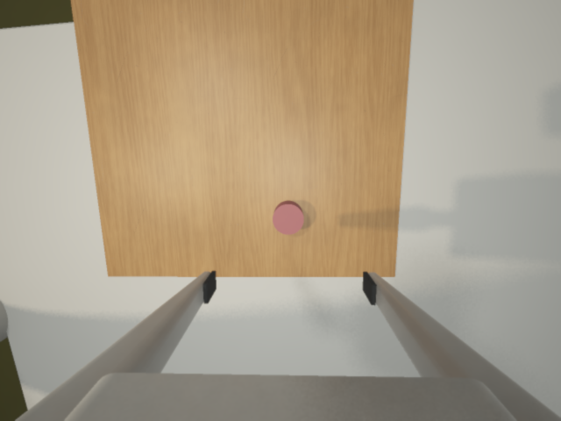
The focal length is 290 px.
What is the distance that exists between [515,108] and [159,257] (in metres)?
0.397

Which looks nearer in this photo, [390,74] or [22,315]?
[390,74]

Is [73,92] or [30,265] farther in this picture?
[30,265]

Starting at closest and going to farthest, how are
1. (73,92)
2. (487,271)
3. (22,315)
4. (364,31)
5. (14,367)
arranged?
(364,31) < (73,92) < (487,271) < (22,315) < (14,367)

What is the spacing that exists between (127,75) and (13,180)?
0.172m

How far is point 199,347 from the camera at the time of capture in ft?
1.120

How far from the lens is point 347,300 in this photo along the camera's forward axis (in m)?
0.324

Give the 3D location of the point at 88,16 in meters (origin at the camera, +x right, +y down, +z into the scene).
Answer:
(-0.184, -0.186, 0.275)

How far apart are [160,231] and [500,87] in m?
0.374

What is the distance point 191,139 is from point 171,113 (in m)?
0.032

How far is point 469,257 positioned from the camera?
1.016 feet

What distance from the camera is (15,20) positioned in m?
1.013

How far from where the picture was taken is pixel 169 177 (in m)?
0.302

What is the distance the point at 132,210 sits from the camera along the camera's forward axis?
12.20 inches

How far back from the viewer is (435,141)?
11.35 inches

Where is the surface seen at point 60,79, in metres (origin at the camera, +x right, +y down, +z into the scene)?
(-0.221, -0.132, 0.289)

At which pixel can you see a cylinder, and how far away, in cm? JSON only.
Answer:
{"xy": [287, 217], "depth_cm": 28.2}

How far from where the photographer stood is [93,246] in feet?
1.054
